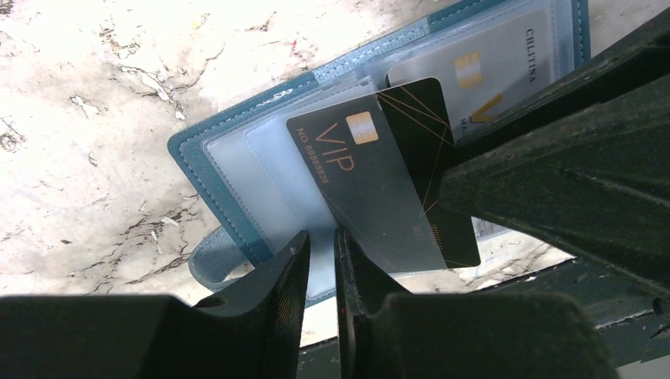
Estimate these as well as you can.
Q1. How far are the fingers' ends from the black VIP credit card at (373,141) in mm? Reply in plain English.
A1. roughly 50 millimetres

Q2. How far are the fingers' ends from the thin credit card at (494,67) in mm? Reply in plain English.
A2. roughly 93 millimetres

